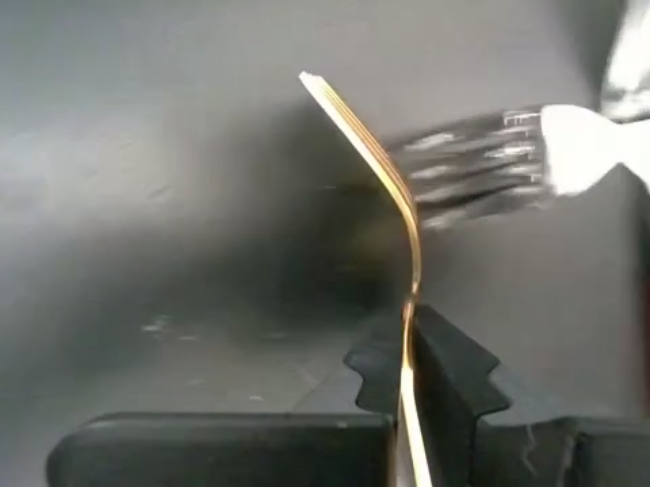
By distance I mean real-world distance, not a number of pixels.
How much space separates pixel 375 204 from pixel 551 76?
5.9 cm

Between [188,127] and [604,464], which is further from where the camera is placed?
[188,127]

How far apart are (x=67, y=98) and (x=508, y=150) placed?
106mm

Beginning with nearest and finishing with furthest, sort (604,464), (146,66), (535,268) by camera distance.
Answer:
1. (604,464)
2. (146,66)
3. (535,268)

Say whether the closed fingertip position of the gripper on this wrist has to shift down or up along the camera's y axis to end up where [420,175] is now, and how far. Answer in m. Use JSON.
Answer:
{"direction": "up", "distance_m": 0.038}

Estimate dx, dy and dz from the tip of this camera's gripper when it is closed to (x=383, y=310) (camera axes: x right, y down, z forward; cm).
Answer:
(-0.3, -0.2, 0.9)

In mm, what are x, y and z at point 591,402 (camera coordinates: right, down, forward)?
(85, 51, 132)

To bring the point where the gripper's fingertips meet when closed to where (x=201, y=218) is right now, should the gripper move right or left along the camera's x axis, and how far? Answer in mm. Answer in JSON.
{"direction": "left", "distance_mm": 49}

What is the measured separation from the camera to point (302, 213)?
11.0cm

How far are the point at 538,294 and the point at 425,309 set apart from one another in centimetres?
4.3

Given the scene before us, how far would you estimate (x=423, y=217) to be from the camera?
11.4 cm

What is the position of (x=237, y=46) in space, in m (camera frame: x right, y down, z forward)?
(-0.020, -0.045, 0.102)

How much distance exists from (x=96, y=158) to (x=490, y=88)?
3.80 inches

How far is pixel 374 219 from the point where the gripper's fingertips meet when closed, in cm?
2.7

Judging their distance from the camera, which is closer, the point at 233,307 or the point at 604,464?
the point at 604,464

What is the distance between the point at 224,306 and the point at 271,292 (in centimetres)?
1.2

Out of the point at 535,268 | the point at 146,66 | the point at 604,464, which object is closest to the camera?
the point at 604,464

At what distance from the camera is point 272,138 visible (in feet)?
0.35

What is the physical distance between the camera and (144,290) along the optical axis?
0.11 meters

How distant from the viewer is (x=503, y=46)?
0.11 meters

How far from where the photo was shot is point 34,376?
10.9 cm

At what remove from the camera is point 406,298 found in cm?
11.7

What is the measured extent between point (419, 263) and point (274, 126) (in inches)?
2.00

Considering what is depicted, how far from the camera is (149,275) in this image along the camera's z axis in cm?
10.8

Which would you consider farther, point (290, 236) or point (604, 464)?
point (290, 236)

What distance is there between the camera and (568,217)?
119 millimetres

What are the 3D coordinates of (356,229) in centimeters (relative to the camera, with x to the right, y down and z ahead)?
(0.8, -0.4, 11.2)
